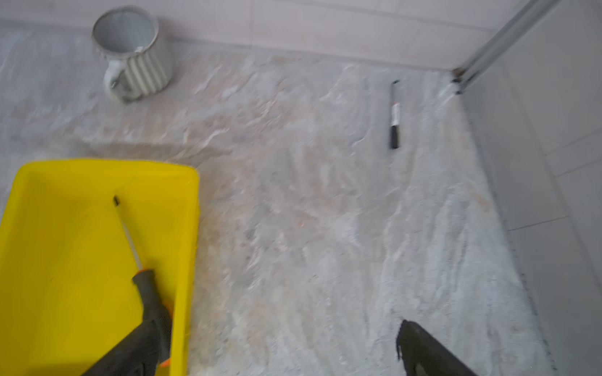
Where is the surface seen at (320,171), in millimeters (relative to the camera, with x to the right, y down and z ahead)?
(30, -25, 389)

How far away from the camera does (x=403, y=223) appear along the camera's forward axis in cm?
38.6

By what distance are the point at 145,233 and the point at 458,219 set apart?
46.2 centimetres

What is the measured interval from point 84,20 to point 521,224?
812mm

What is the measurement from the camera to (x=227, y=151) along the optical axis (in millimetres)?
368

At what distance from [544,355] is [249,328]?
0.403 metres

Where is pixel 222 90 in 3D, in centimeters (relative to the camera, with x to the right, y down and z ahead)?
(-13.7, -15.6, 40.9)

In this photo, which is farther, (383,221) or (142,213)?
(383,221)

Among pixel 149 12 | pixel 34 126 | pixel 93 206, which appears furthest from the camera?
pixel 149 12

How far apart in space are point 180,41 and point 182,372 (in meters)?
0.476

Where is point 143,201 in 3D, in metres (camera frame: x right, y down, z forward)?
(-0.214, 0.017, 0.313)

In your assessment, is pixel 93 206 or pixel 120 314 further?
pixel 93 206

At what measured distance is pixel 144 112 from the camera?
1.192 feet

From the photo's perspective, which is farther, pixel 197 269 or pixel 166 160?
pixel 166 160

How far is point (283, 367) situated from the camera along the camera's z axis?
28.7 cm

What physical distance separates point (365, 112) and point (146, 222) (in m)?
0.392

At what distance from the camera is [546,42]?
0.431m

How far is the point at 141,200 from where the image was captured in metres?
0.313

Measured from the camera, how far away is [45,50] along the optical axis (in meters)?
0.364

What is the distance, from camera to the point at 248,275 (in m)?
0.312

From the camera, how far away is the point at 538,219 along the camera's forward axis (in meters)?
0.430

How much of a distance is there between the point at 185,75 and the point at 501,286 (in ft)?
1.915

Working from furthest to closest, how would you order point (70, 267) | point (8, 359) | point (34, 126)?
point (34, 126), point (70, 267), point (8, 359)
